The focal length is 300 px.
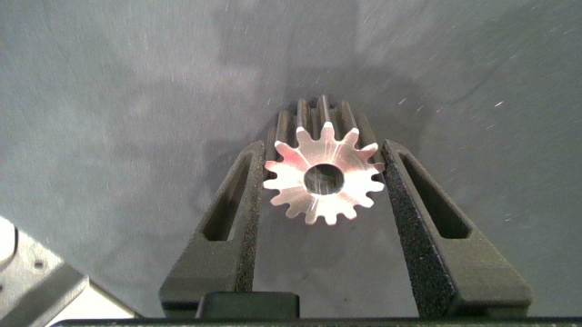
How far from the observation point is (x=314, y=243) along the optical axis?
0.173 m

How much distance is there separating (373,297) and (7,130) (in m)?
0.225

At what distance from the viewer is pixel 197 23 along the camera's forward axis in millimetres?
125

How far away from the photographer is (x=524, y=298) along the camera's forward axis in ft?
0.202

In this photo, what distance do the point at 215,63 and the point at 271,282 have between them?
0.135 metres

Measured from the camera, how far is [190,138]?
14.7 cm

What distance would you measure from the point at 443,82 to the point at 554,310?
176 mm

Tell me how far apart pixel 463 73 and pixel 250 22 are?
0.313 ft

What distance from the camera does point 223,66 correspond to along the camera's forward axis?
132 millimetres

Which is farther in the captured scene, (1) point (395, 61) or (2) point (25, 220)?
(2) point (25, 220)

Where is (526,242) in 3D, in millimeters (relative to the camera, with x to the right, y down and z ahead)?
(133, 45, 167)

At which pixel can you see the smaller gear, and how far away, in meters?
(296,173), 0.114 meters

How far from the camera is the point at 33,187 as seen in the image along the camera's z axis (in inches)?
6.43

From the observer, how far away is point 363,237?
170 millimetres

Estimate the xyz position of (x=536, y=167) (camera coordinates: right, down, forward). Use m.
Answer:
(0.122, 0.002, 0.148)

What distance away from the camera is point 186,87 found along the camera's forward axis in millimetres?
137

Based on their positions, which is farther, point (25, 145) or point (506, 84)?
point (25, 145)

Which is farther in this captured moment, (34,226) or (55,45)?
(34,226)
